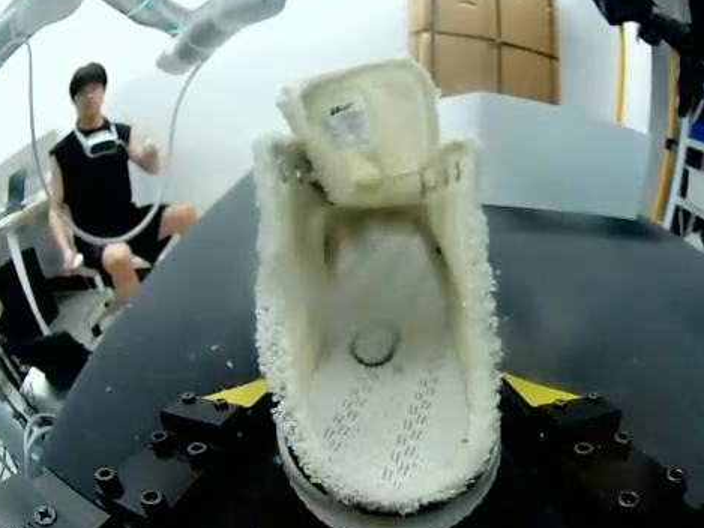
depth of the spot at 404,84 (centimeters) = 14.8
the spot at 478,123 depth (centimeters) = 33.0
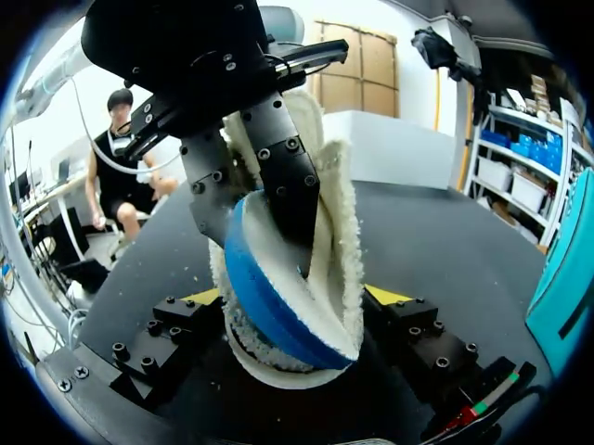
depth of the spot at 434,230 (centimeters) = 21.7
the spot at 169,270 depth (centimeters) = 14.5
